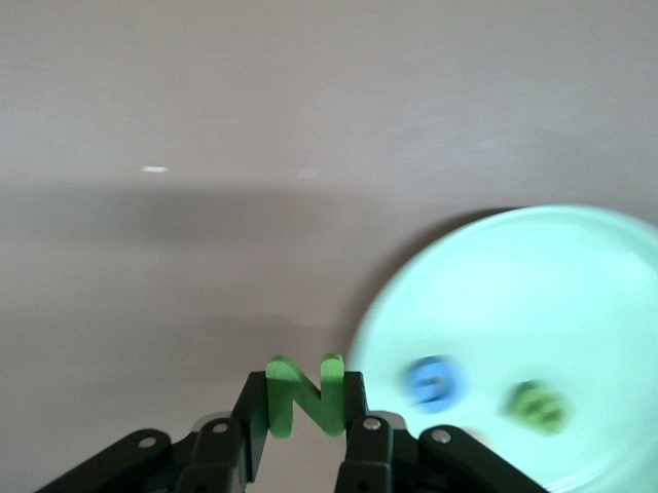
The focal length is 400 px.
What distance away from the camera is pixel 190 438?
118mm

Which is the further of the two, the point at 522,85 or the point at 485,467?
the point at 522,85

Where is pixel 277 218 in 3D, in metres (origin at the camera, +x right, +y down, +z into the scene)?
(-0.029, -0.016, 0.215)

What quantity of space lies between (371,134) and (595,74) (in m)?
0.120

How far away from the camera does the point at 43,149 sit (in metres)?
0.208

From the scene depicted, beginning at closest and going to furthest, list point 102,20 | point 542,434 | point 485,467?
point 485,467
point 102,20
point 542,434

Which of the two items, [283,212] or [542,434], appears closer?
[283,212]

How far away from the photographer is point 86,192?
0.694 feet

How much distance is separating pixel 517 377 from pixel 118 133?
0.849ft

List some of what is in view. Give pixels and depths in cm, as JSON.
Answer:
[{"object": "pale green plate", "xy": [536, 298], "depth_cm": 22.1}, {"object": "dark green letter", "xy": [538, 406], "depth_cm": 22.7}, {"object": "blue letter", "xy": [434, 379], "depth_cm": 22.5}]

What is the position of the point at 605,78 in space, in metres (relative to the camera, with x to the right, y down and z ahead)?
(0.142, -0.088, 0.205)

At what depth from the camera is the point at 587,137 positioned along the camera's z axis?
0.209 meters

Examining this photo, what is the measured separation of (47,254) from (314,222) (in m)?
0.148

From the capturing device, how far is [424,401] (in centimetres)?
22.7

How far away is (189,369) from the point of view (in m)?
0.229

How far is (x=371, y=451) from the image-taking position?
0.337ft

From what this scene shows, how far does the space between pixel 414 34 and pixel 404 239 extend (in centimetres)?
10.5

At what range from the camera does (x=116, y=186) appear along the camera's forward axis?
8.32 inches
